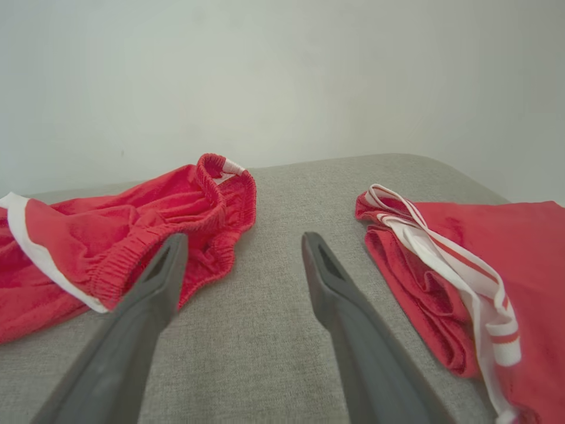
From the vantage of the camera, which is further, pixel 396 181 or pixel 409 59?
pixel 409 59

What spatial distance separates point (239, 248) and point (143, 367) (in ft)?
0.554

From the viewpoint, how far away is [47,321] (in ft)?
0.522

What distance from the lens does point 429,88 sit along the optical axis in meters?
0.548

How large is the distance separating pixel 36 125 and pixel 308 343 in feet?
1.793

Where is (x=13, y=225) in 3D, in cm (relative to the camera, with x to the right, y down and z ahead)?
(-17.3, 0.8, 16.7)

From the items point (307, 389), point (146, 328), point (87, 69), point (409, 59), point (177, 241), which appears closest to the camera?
point (146, 328)

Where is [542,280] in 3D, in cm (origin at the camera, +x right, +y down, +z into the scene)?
(15.1, 4.0, 17.4)

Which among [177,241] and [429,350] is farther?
[429,350]

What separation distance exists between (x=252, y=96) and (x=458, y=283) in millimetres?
431

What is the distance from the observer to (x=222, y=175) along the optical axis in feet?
0.832

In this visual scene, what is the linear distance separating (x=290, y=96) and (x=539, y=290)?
43.9cm

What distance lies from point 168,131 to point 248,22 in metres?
0.211

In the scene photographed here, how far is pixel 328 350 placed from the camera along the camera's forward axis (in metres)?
0.163

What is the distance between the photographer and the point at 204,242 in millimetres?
201

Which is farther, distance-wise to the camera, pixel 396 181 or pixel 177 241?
pixel 396 181

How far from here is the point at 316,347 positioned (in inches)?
6.47

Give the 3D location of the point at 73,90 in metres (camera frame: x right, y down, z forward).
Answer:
(-0.328, -0.193, 0.434)

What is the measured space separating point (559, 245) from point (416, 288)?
0.350ft

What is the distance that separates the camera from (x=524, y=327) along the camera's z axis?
147 millimetres

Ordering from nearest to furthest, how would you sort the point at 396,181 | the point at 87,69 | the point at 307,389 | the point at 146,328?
the point at 146,328 < the point at 307,389 < the point at 396,181 < the point at 87,69

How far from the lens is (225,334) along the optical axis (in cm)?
16.8

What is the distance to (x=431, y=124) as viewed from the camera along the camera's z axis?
22.94 inches
